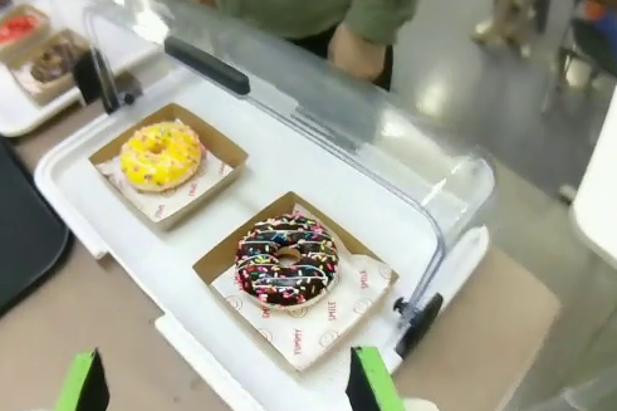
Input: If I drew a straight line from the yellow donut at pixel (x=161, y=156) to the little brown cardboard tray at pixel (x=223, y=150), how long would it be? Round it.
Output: roughly 3 inches
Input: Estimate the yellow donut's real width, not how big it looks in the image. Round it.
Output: roughly 3 inches
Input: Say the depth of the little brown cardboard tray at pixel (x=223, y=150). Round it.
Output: roughly 20 inches
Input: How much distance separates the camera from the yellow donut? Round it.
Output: roughly 18 inches
